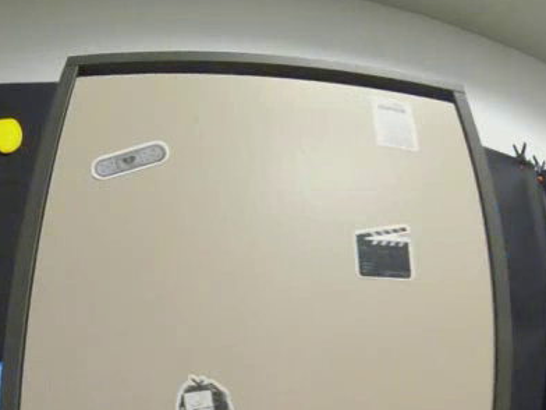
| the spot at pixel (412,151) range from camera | 36 cm. |
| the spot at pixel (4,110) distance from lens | 85 cm. |
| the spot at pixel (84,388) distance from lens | 24 cm. |
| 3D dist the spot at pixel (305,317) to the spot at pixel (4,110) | 89 cm. |
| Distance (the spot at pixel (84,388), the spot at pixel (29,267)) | 10 cm. |
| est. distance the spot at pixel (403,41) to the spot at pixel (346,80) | 131 cm. |
